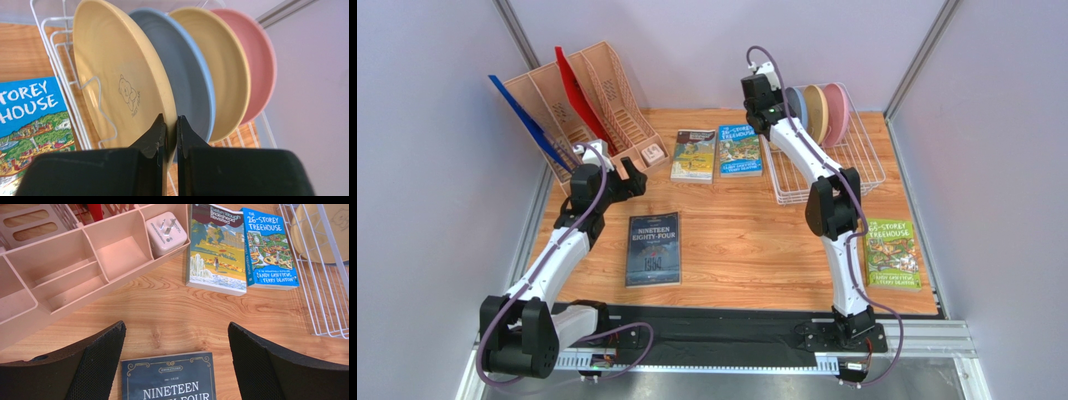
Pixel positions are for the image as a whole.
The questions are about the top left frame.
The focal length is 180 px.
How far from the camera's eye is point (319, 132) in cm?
41.8

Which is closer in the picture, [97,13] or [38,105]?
[97,13]

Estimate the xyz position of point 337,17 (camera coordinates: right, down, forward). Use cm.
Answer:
(34.5, -16.8, 36.6)

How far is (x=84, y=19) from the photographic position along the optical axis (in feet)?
0.542

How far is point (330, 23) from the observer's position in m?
0.375

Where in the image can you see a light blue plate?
[184,77]

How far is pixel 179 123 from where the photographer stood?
4.48 inches

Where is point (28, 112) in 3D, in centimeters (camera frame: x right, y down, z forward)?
(-18.7, 2.0, 22.6)

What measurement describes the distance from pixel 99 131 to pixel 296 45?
483 millimetres

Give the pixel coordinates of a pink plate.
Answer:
(253, 61)

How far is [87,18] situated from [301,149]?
0.551m

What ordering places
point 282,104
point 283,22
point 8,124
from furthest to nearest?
point 282,104
point 283,22
point 8,124

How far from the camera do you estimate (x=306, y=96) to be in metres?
0.429

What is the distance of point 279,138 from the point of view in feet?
1.617

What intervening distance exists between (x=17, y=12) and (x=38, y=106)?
0.140m

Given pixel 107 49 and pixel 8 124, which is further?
pixel 8 124

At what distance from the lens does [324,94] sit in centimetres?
40.1

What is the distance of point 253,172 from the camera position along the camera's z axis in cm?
3.1

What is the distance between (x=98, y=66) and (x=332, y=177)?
0.555 m

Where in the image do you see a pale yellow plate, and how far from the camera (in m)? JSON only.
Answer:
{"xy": [118, 73], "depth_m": 0.179}
